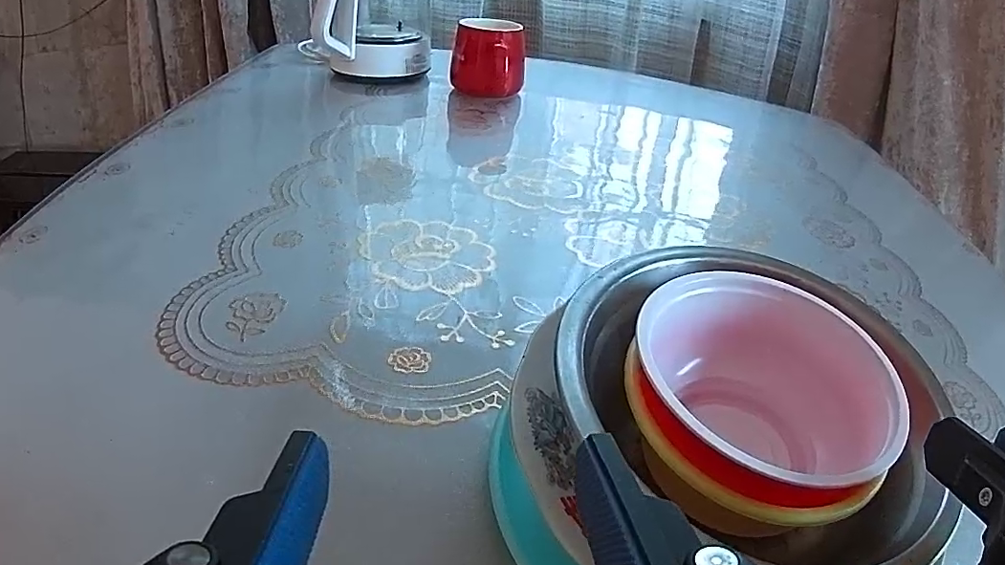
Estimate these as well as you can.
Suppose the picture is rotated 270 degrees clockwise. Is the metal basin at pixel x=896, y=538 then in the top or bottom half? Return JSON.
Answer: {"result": "top"}
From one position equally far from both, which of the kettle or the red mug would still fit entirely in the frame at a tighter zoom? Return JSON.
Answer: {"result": "the red mug"}
